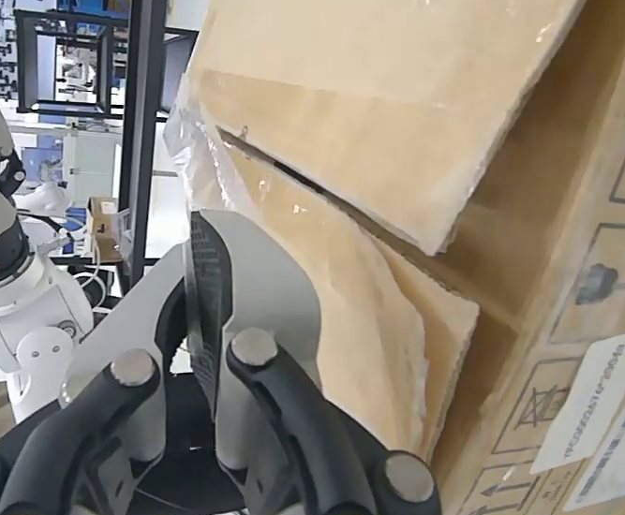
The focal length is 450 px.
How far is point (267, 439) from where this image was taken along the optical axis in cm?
8.4

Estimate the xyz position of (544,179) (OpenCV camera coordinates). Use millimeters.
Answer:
(54, -18, 120)

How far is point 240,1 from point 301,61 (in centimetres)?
12.3

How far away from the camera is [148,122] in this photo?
81.2 centimetres

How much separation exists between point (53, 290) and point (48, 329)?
0.04m

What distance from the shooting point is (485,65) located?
11.3 cm

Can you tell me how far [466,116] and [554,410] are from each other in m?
0.09

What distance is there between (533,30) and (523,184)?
0.04 meters

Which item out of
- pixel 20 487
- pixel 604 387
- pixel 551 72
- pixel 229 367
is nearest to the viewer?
pixel 20 487

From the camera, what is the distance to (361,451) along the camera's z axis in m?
0.08

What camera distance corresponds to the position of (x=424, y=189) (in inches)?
4.71

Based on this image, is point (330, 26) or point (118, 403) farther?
point (330, 26)

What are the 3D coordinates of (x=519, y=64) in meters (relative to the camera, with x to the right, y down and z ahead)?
(0.044, -0.041, 0.105)

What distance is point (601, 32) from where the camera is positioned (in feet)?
0.35

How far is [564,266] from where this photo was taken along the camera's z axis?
12.2cm

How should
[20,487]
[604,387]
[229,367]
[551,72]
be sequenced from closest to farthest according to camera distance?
[20,487]
[229,367]
[551,72]
[604,387]

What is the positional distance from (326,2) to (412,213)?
0.11 m

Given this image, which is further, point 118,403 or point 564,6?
point 564,6

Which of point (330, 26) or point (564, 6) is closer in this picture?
point (564, 6)

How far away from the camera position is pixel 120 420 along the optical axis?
0.07m

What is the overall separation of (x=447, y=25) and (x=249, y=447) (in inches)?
4.52

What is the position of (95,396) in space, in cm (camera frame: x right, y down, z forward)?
(-3.7, 2.5, 7.3)

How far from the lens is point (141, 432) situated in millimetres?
79
